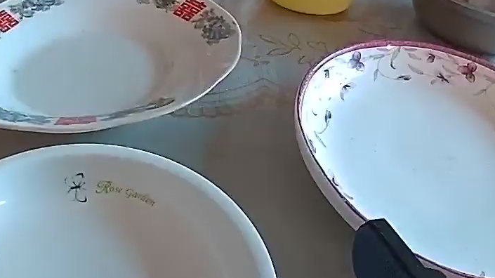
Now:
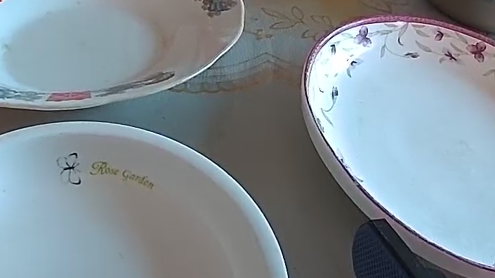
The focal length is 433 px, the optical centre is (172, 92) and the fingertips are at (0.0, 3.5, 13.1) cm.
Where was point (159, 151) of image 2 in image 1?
[160, 172]
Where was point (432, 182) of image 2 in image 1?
[420, 198]
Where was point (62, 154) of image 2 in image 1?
[69, 174]
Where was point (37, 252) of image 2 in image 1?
[44, 263]
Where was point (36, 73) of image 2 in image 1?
[44, 98]
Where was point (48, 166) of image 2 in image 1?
[55, 184]
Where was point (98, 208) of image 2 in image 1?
[102, 224]
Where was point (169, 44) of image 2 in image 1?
[170, 71]
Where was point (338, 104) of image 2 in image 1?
[331, 126]
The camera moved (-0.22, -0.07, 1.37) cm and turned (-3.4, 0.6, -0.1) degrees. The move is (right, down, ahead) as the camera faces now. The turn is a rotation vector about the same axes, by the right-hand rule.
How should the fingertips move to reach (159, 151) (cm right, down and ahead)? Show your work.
In image 1: (160, 172)
Lens distortion: small
Corrected for the turn = (160, 172) rotated by (3.4, -0.6, 0.1) degrees = (155, 146)
Disparity in y = 146 - 151 = -5 px, too small to triangulate
Estimated depth: about 17.4 cm
Right of the camera = (x - centre x) * depth / focal length = (159 - 172) * 17.4 / 433 = -0.5 cm
Down from the camera = (y - centre y) * depth / focal length = (151 - 92) * 17.4 / 433 = 2.4 cm
From the fingertips = (right, down, depth) - fingertips = (-0.5, 2.4, 17.4) - (0.0, 3.5, 13.1) = (-0.5, -1.1, 4.3) cm
Would the fingertips close on that exact spot? no
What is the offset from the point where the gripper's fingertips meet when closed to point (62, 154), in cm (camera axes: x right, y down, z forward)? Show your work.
In image 1: (69, 174)
Lens distortion: small
Corrected for the turn = (69, 174) rotated by (3.4, -0.6, 0.1) degrees = (65, 148)
Disparity in y = 148 - 154 = -6 px, too small to triangulate
Estimated depth: about 18.2 cm
Right of the camera: about -4.8 cm
Down from the camera: about 2.7 cm
From the fingertips = (right, down, depth) - fingertips = (-4.8, 2.7, 18.2) - (0.0, 3.5, 13.1) = (-4.8, -0.8, 5.1) cm
Would the fingertips close on that exact spot? no
